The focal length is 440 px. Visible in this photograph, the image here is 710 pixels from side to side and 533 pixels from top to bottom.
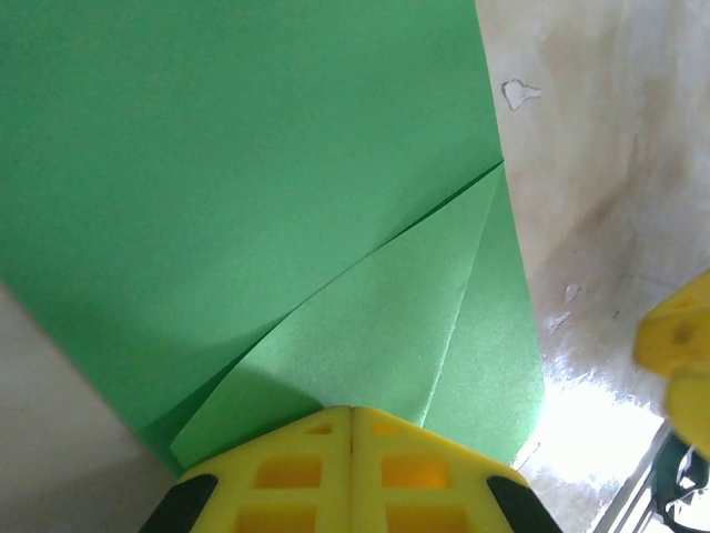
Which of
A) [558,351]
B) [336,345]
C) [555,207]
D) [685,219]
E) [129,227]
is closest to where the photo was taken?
[129,227]

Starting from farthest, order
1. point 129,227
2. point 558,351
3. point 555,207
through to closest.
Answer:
point 558,351 > point 555,207 > point 129,227

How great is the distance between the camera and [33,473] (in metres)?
0.06

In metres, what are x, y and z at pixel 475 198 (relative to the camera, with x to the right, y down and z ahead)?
(0.031, -0.017, 0.105)

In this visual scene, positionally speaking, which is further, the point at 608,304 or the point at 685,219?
the point at 685,219

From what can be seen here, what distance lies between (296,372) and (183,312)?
2.6 cm

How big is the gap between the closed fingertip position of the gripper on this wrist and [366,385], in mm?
10

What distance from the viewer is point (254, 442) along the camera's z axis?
2.92 inches

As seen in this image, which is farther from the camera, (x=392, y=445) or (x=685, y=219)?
(x=685, y=219)

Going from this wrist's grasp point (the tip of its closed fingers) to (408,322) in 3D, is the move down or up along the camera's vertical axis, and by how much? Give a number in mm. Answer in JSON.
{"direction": "up", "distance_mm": 22}

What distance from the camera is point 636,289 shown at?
0.18 meters

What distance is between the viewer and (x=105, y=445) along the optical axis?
0.215 ft

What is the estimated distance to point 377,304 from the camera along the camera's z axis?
0.303 ft

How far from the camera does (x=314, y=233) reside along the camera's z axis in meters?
0.08

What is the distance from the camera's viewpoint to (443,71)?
3.58 inches

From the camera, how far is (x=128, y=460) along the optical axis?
0.223 feet

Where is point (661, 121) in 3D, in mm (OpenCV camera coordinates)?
(119, -56, 163)

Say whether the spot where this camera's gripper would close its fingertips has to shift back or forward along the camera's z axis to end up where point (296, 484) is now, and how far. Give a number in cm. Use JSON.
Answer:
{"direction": "back", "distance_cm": 2.1}

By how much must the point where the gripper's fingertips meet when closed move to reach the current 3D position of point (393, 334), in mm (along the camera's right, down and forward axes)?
(9, -20, 4)

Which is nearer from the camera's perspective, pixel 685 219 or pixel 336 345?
pixel 336 345

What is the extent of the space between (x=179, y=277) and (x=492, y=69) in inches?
3.26

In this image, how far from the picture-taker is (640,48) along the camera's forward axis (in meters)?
0.14

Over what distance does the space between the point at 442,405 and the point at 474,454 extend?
4.5cm

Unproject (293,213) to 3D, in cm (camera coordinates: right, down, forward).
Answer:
(-0.9, -1.0, 7.6)

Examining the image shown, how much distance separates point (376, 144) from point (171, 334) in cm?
5.0

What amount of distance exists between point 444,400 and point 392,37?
0.09m
